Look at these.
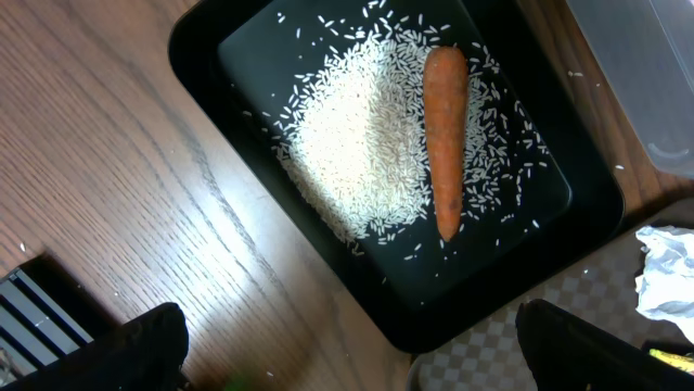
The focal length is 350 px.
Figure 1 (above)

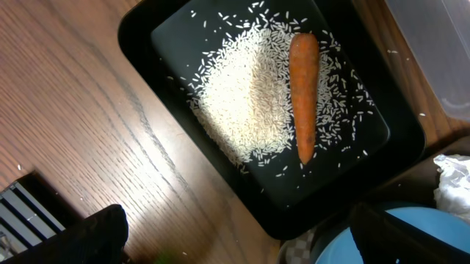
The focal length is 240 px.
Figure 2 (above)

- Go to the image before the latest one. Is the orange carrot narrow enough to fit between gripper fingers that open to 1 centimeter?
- no
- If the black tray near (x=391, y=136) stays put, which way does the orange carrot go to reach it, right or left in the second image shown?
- right
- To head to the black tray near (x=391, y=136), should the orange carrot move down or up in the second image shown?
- down
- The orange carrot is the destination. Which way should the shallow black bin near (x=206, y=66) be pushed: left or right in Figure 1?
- right
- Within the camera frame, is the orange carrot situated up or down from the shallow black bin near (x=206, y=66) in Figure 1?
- down
